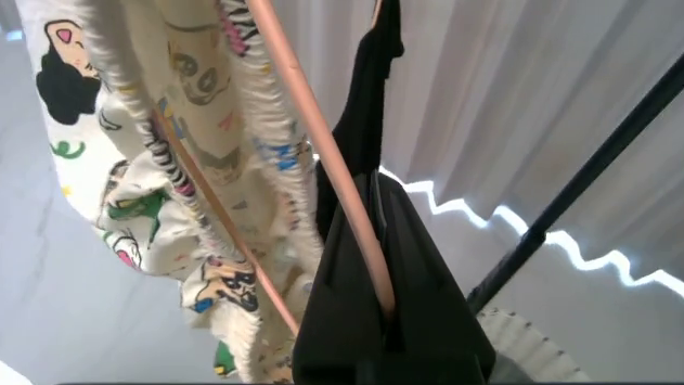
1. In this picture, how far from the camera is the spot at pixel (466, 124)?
roughly 124.7 cm
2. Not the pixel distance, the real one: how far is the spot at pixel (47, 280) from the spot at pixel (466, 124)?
roughly 151.3 cm
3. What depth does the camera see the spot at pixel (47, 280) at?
roughly 113.0 cm
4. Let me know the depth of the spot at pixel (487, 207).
roughly 147.3 cm
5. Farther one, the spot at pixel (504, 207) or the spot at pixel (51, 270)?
the spot at pixel (504, 207)
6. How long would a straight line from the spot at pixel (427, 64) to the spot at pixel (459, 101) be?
roughly 17.0 cm
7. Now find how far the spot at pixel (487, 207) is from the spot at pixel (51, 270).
roughly 162.5 cm
